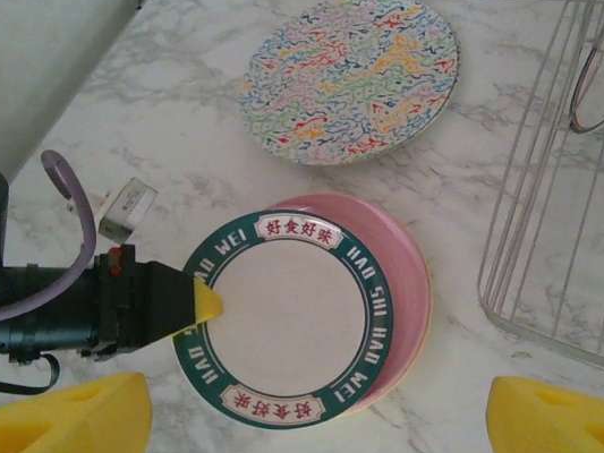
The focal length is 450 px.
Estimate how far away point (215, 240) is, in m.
0.380
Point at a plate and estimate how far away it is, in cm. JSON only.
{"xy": [352, 77], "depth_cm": 50.9}
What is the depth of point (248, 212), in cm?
49.0
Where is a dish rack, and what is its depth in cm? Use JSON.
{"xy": [579, 278], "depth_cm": 36.4}
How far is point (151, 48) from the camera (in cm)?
67.9
